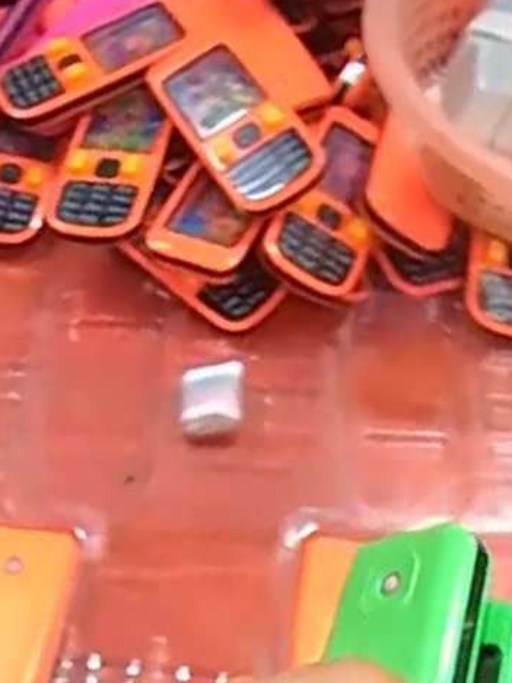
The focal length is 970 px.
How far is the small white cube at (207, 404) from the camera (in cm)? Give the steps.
Endpoints: (211, 364), (211, 438)
Physical span ~ 3.1 cm
Apparent span = 438 - 364 = 74 px
Depth = focal length * physical span / apparent span = 970 * 3.1 / 74 = 40.6 cm
